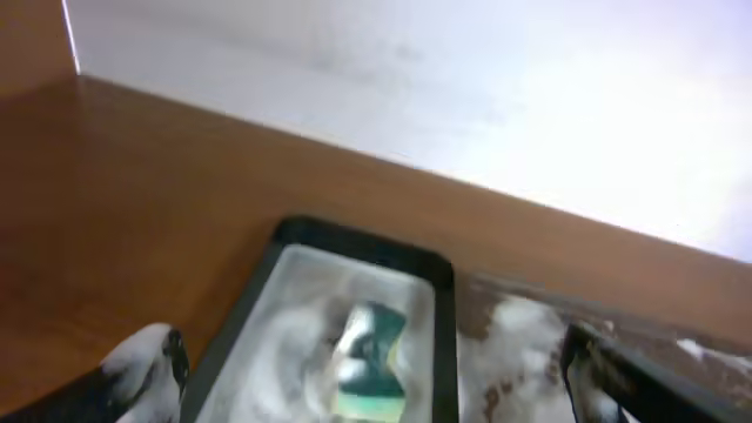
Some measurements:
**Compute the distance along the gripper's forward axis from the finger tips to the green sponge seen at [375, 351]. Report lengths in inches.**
6.1 inches.

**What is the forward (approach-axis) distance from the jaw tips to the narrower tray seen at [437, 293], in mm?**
I'd say 261 millimeters.

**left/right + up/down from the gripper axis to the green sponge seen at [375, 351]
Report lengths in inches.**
To center the green sponge seen at [375, 351] on the tool axis, the gripper moves 0.1 inches to the left and 6.4 inches down.

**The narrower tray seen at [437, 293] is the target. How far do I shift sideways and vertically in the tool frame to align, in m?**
The alignment correction needed for the narrower tray seen at [437, 293] in the end effector's frame is 0.065 meters to the right and 0.187 meters down.

